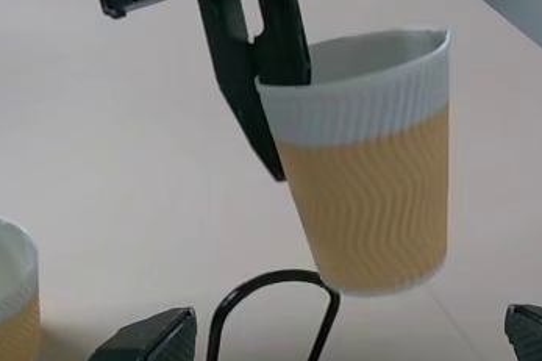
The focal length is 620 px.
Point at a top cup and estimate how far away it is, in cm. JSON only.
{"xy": [363, 133], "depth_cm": 20.6}
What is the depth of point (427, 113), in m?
0.211
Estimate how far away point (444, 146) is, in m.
0.229
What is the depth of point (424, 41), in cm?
22.2
